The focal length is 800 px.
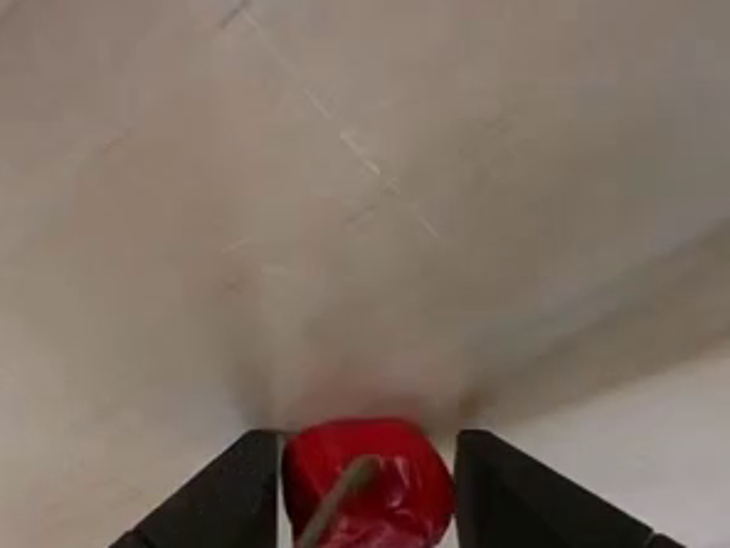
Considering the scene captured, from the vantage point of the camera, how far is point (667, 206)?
0.09m

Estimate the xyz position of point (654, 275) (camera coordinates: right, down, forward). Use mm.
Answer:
(33, 0, 95)

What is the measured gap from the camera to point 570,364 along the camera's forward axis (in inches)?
4.17

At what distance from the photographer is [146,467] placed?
0.367 feet

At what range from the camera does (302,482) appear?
0.336 ft

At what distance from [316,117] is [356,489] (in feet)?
0.16

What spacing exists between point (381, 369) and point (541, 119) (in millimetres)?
39

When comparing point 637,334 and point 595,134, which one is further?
point 637,334

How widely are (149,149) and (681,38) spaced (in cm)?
4.8

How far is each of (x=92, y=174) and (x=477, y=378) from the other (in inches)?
2.20

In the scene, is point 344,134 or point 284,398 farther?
point 284,398

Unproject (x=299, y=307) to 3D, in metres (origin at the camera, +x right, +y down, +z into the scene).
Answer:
(-0.008, 0.004, 0.092)

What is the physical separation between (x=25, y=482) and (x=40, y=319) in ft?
0.12

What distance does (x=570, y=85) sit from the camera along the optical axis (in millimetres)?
75

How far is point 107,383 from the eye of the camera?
97 mm

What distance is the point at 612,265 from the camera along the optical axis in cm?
9.3

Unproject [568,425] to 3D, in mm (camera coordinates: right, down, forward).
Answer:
(29, 22, 117)

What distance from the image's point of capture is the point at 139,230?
81 mm

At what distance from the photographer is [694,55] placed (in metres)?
0.07

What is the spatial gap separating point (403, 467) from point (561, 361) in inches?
0.97
